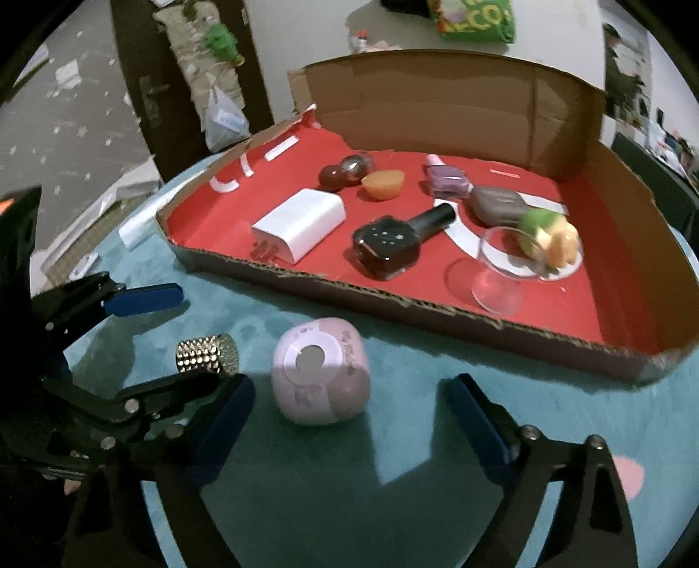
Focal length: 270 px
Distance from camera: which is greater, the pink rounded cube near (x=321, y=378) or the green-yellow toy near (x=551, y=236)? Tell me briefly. It would be the green-yellow toy.
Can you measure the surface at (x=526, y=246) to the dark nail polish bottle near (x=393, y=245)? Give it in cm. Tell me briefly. Estimated: 9.2 cm.
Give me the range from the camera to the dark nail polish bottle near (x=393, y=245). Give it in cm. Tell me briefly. It's roughly 15.2 cm from the lens.
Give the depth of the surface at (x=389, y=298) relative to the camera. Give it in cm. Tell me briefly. Approximately 10.3 cm.
